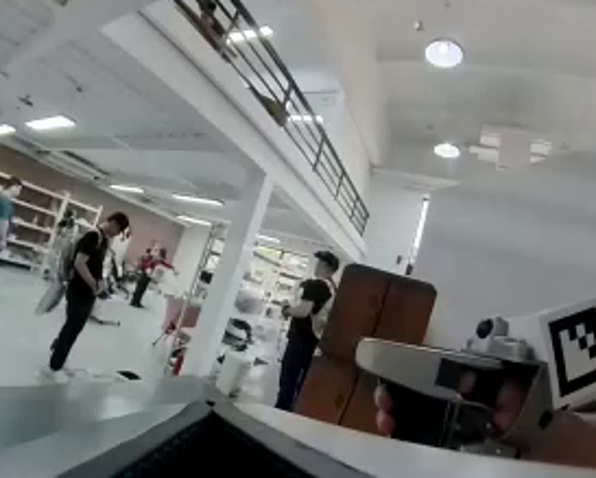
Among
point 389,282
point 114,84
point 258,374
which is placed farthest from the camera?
point 258,374

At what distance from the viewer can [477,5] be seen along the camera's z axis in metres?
4.387

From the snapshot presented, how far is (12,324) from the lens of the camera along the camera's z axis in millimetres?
2988

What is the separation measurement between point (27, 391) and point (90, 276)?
45.26 inches

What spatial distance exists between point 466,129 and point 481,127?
0.365m

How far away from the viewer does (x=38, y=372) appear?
7.686 ft

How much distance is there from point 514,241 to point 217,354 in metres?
3.198

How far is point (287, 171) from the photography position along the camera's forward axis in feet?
13.621

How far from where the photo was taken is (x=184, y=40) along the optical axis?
2.145m

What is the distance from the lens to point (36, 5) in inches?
65.83

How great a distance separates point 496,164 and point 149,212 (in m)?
7.468

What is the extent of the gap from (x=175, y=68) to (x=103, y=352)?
3.450 meters

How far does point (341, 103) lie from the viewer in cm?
615.9

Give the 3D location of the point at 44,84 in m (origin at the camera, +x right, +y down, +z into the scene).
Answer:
(-2.829, -1.883, 2.896)

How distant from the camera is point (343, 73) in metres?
5.591

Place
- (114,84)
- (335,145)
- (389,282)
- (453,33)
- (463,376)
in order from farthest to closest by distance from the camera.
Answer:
(335,145) → (453,33) → (114,84) → (389,282) → (463,376)

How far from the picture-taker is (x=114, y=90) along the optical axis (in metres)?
2.939

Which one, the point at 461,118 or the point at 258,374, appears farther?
the point at 461,118

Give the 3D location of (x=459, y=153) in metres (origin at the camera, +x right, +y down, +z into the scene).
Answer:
(3.737, -1.907, 7.506)

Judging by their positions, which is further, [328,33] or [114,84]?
[328,33]

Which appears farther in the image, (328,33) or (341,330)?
(328,33)

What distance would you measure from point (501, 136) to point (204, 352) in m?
7.159

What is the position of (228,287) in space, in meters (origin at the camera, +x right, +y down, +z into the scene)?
(-0.763, 0.541, 3.605)
